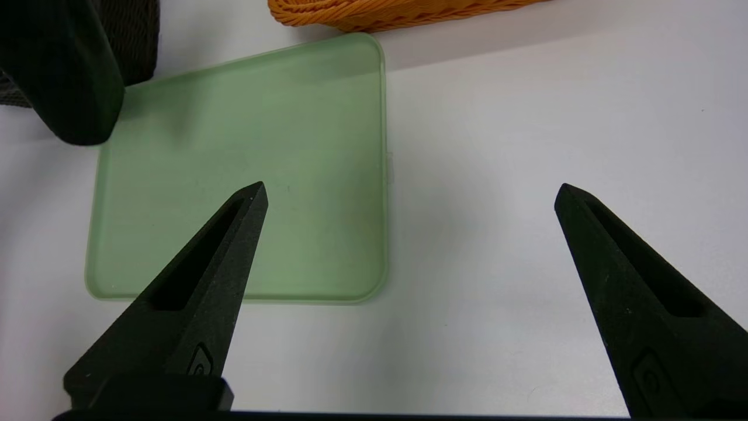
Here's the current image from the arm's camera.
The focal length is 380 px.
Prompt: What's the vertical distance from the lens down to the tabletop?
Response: 33.3 cm.

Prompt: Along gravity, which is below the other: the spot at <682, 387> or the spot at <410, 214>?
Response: The spot at <410, 214>.

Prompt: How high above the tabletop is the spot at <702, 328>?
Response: 24.7 cm.

